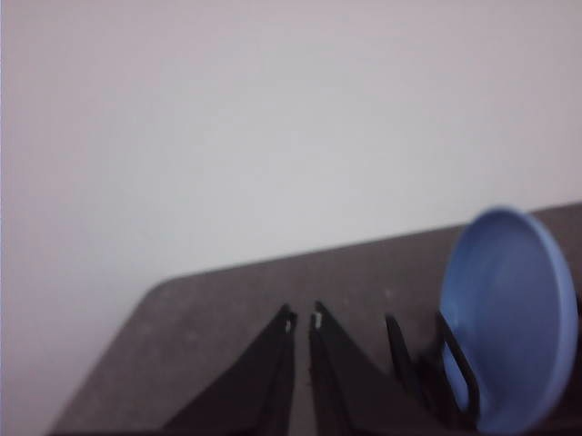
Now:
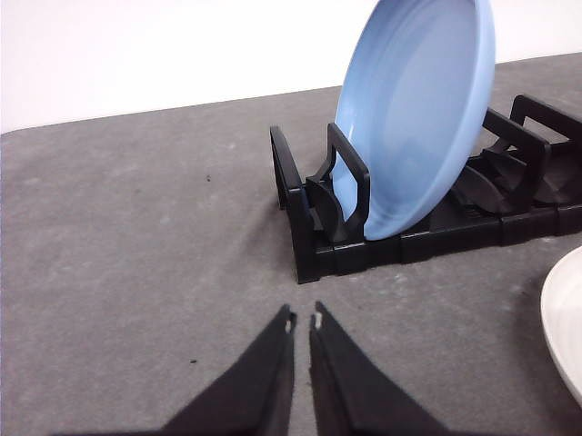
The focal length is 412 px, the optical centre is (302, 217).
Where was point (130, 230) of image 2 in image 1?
hidden
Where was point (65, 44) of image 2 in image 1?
[214, 214]
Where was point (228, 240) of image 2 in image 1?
hidden
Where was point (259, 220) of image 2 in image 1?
hidden
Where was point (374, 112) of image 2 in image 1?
[476, 299]
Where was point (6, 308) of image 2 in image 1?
out of view
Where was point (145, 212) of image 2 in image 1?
hidden
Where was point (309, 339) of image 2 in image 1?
on the gripper
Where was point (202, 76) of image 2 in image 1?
[317, 229]
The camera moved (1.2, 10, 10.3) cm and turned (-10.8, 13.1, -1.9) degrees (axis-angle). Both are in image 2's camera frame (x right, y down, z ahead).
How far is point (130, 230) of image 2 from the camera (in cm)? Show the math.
Same point in image 1: hidden, so can't triangulate
Depth ~ 38.4 cm
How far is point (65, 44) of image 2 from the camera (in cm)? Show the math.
Same point in image 1: (214, 214)
Lens distortion: small
Corrected for the turn = (214, 214) rotated by (10.8, -13.1, 1.9) degrees = (107, 127)
Shift in y = 127 - 44 = 83 px
Pixels from centre = 127 - 217 = -90 px
Depth = (focal length * move down - pixels from centre * move ahead) / shift = (412 * 10 - (-90) * 10.3) / 83 = (4120 - (-927)) / 83 = 5047 / 83 = 60.8 cm
